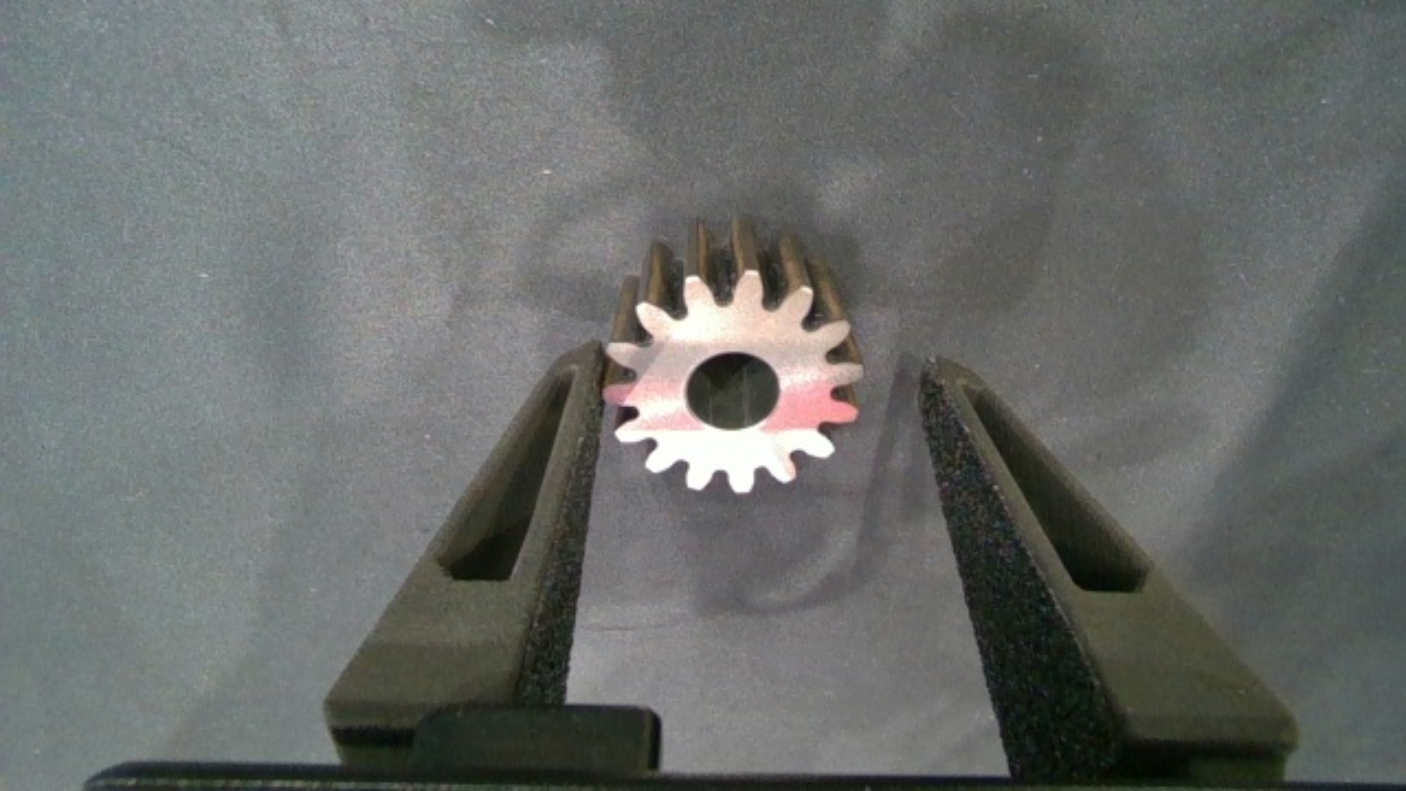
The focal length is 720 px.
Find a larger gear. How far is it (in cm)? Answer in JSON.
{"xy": [734, 381], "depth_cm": 12.2}
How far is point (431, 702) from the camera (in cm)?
6.5
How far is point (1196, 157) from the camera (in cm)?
12.3
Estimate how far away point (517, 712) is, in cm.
6.3
